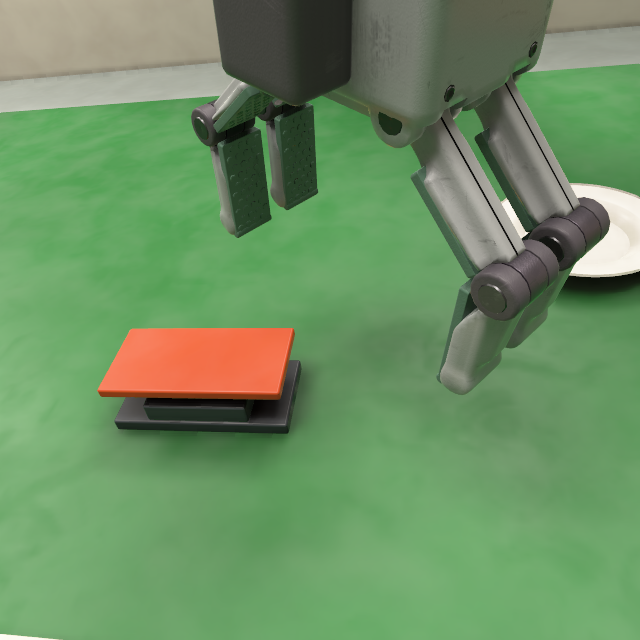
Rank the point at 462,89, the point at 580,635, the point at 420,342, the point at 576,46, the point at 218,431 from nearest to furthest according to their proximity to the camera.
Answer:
the point at 462,89, the point at 580,635, the point at 218,431, the point at 420,342, the point at 576,46

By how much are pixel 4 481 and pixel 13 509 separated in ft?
0.071

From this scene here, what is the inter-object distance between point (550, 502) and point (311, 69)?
218mm

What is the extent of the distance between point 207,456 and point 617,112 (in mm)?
522

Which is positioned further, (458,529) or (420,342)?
(420,342)

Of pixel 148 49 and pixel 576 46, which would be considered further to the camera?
pixel 148 49

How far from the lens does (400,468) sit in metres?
0.285

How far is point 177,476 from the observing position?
29.7 centimetres

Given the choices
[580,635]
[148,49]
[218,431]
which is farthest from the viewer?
[148,49]

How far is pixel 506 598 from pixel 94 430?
0.232 metres

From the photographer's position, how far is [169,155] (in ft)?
2.020

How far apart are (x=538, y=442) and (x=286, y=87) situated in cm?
22.2

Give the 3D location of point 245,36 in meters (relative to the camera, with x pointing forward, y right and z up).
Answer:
(0.142, -0.019, 0.071)

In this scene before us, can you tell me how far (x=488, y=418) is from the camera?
0.991 ft

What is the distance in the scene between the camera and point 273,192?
27.2 cm

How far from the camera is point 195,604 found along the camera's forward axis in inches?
9.66

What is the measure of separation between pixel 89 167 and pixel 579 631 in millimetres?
599

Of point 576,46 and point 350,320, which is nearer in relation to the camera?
point 350,320

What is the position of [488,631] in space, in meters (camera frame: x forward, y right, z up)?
(0.224, 0.066, -0.122)

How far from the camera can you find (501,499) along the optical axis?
0.266 m

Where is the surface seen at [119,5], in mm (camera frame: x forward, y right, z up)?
(3464, -1214, 1904)

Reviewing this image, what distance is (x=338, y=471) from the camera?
0.944 feet

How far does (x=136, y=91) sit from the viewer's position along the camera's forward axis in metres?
3.355
